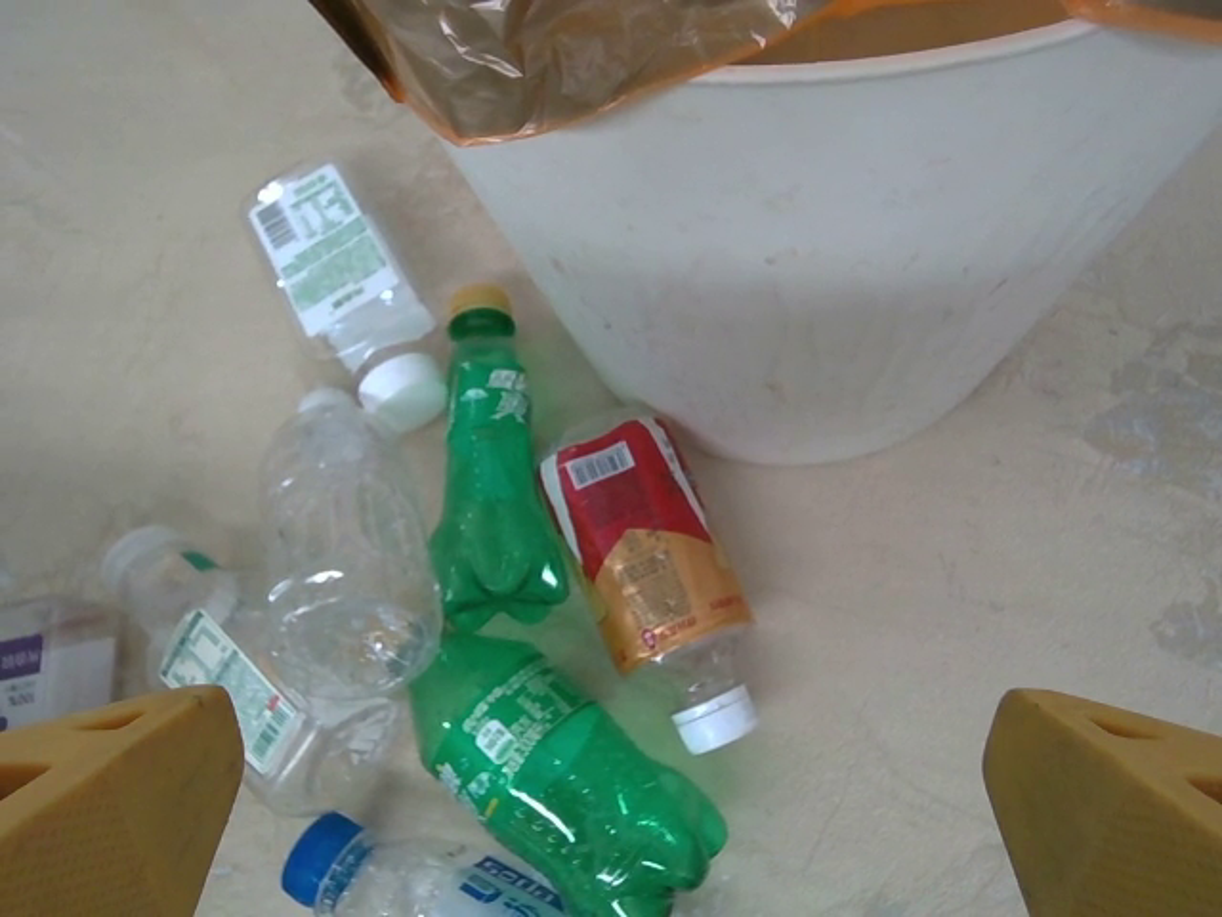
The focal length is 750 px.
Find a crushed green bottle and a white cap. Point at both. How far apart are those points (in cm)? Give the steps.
Crushed green bottle: at (621, 831), depth ≈ 25.6 cm
White cap: at (718, 721), depth ≈ 27.6 cm
Offset across the image ≈ 4.8 cm
Depth offset = 27.6 − 25.6 = 2.0 cm
Distance = √(offset across the image² + depth offset²) = √(4.8² + 2.0²) = 5.2 cm
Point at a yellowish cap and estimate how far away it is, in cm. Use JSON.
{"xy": [472, 297], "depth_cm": 35.8}
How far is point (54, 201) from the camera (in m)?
0.487
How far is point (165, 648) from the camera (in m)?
0.319
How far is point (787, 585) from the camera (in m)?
0.324
